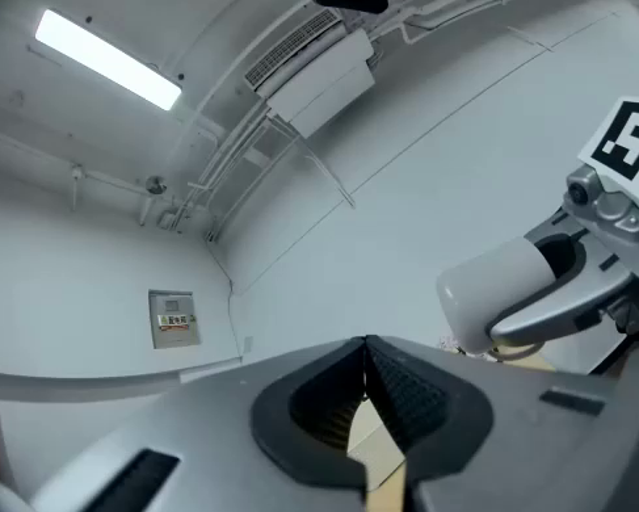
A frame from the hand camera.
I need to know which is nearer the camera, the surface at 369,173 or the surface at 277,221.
the surface at 369,173
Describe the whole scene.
The view looks up from a gripper into a plain room with pale walls, a lit rectangular ceiling light and a white unit with pipes near the ceiling. A grey metal box is mounted on the left wall. On the right, a second gripper with a black and white square marker is at a white cylindrical object.
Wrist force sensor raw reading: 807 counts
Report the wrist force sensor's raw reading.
807 counts
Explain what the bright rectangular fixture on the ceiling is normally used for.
It is normally used to light the room.
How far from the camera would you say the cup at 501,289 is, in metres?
0.12 meters
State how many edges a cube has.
A cube has twelve edges.
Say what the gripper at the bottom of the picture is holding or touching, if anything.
Its dark fingertips meet at the far end, and nothing is clearly held between them.
